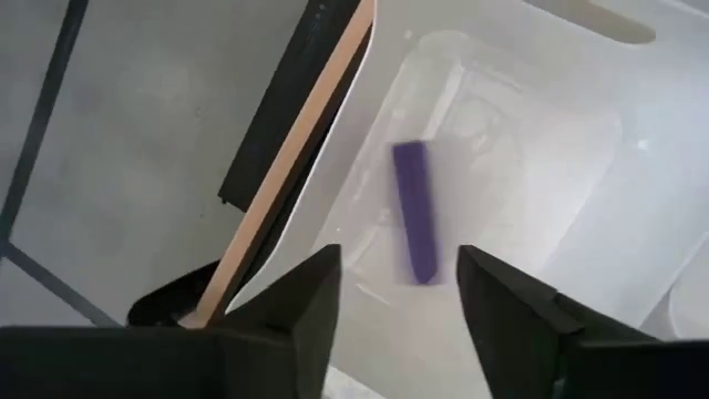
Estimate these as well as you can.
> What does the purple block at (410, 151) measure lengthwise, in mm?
Looks like 83 millimetres.
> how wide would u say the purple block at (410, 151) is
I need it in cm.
Best guess: 1.8 centimetres.
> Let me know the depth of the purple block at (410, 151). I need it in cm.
Close to 19.7 centimetres.
